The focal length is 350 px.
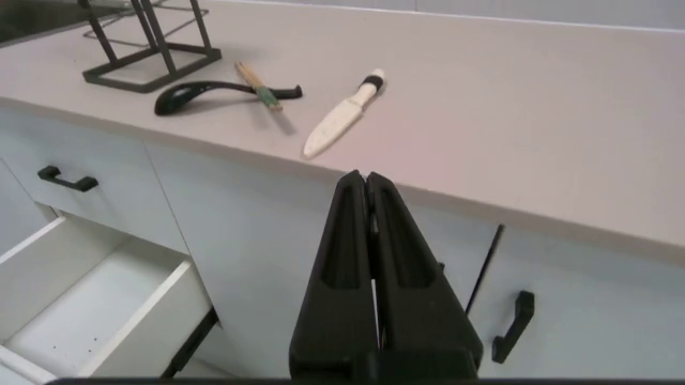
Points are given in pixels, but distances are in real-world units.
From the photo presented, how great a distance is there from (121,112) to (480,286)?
0.426 meters

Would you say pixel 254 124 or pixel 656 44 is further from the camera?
pixel 656 44

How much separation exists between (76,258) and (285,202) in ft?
1.921

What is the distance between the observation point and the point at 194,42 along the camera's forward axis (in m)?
0.583

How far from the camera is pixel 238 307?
0.576 metres

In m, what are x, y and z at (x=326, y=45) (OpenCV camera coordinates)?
(-0.019, -0.249, 0.578)

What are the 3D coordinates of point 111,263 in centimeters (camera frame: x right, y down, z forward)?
(-47.3, 14.5, 72.3)

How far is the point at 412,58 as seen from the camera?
20.38 inches

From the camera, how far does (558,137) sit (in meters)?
0.334

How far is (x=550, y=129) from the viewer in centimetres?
34.5

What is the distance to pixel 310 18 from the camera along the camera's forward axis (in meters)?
0.732

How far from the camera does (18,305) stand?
612mm

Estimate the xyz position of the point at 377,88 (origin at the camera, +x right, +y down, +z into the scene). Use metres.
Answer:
(0.046, -0.124, 0.405)

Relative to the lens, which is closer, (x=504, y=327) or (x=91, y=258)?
(x=504, y=327)

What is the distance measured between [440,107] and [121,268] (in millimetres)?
695

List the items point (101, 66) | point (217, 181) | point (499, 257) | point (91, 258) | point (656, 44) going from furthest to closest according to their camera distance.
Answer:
point (91, 258)
point (656, 44)
point (101, 66)
point (217, 181)
point (499, 257)

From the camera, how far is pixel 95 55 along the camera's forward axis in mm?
549

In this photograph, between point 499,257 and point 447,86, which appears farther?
point 447,86

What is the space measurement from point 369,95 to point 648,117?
0.300 meters

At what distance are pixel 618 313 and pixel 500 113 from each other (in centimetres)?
21.5

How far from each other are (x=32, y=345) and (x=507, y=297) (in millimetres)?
763

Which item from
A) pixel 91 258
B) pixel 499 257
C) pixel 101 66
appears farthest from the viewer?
pixel 91 258

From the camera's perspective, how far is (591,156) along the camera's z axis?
1.011ft
